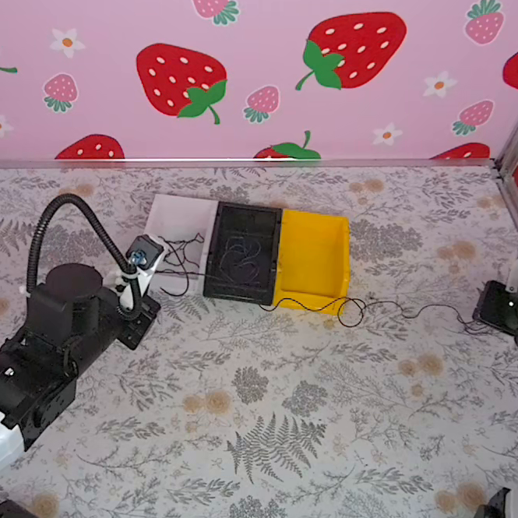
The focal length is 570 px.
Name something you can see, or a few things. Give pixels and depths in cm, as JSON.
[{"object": "black cable in bin", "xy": [235, 262], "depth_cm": 106.3}, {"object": "black plastic bin", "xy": [244, 241], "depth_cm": 106.7}, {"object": "yellow plastic bin", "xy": [314, 275], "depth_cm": 104.4}]
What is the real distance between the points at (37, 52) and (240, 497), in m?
0.841
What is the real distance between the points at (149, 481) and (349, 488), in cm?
28.9
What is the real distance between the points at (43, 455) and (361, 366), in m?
0.521
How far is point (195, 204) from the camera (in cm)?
106.6
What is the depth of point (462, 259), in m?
1.081
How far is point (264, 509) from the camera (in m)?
0.803
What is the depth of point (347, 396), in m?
0.908
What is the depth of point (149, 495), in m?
0.819
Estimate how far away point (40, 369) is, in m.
0.583
